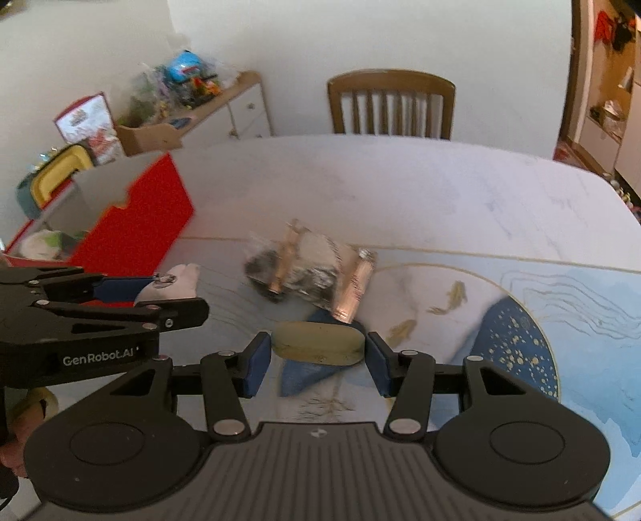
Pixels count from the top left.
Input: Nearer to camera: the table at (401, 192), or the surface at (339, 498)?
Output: The surface at (339, 498).
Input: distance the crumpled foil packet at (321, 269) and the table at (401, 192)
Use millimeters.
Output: Approx. 199 mm.
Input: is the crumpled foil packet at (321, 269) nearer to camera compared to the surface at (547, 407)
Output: No.
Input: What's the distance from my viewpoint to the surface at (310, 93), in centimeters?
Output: Approx. 105.0 cm.
